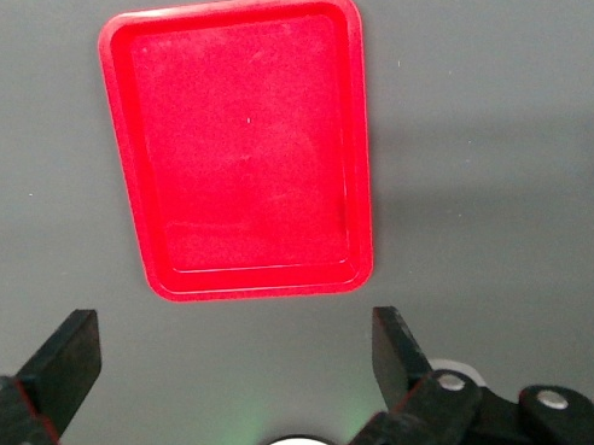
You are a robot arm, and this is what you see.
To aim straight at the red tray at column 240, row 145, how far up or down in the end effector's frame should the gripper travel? Up: 49mm.
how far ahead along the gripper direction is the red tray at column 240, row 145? 360mm.
